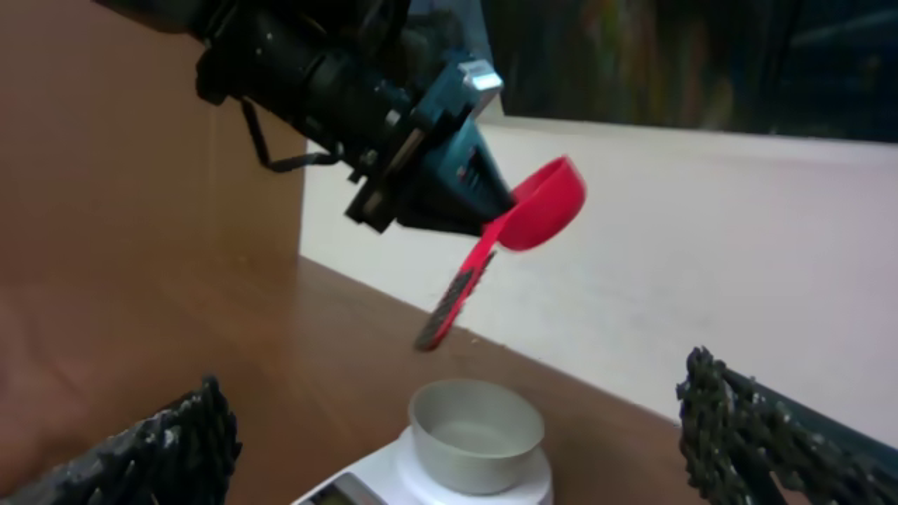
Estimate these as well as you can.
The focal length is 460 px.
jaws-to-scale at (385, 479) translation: left: 5 centimetres, down: 27 centimetres and forward: 20 centimetres
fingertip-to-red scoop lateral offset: right: 6 centimetres
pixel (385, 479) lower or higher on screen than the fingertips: lower
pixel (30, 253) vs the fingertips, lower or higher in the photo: higher
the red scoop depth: 25 centimetres
